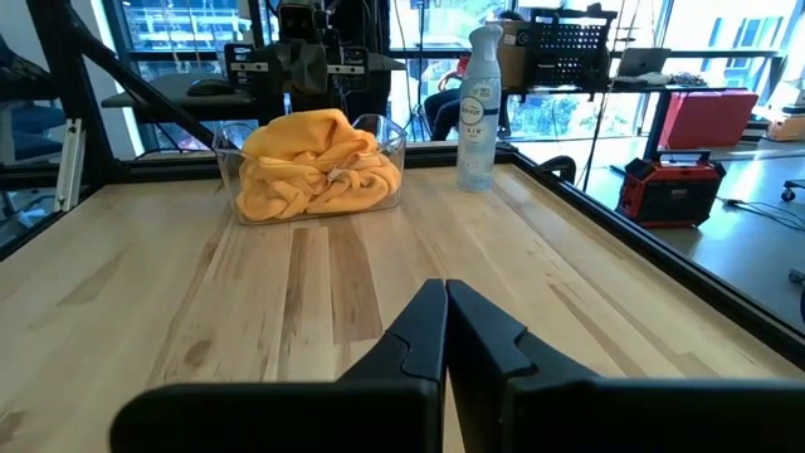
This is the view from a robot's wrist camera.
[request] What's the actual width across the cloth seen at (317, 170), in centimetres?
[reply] 12.9 cm
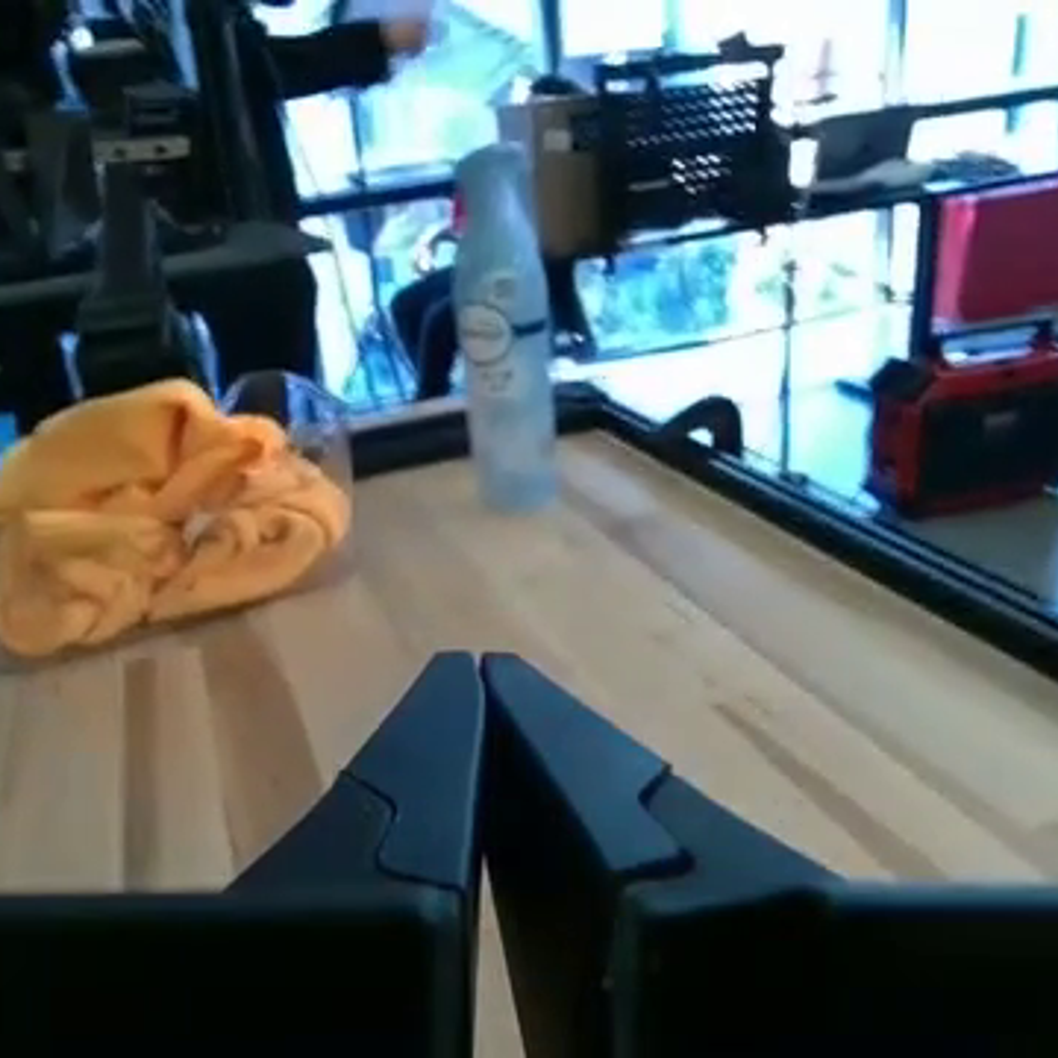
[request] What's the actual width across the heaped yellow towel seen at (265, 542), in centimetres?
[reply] 5.7 cm
